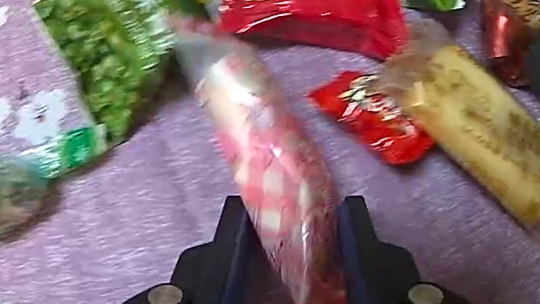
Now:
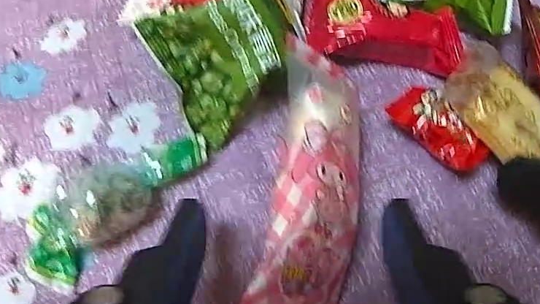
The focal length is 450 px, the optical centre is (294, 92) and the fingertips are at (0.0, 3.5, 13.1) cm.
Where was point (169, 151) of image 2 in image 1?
[68, 141]
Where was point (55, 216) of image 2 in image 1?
out of view
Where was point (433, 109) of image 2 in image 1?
[365, 95]
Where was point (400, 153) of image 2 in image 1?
[328, 144]
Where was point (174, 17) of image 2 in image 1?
out of view
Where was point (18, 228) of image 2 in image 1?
out of view
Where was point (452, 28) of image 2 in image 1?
[395, 4]
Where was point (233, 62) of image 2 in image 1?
[131, 45]
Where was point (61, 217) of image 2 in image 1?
out of view
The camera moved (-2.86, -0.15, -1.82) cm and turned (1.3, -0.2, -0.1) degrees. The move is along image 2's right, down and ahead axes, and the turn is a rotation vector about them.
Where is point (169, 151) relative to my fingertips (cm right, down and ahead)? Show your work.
Match in image 1: (68, 141)
Lens distortion: too large to triangulate
Estimated depth ≈ 14.4 cm
Right of the camera ≈ -4.1 cm
Down from the camera ≈ 2.0 cm
From the fingertips = (right, down, depth) − fingertips = (-4.1, 2.0, 14.4) − (0.0, 3.5, 13.1) = (-4.1, -1.5, 1.3) cm
Between the fingers? no
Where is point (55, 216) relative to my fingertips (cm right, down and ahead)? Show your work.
Match in image 1: out of view, so can't triangulate
Estimated depth ≈ 12.2 cm
Right of the camera ≈ -7.4 cm
Down from the camera ≈ 3.9 cm
From the fingertips = (right, down, depth) − fingertips = (-7.4, 3.9, 12.2) − (0.0, 3.5, 13.1) = (-7.4, 0.4, -0.9) cm
Between the fingers? no
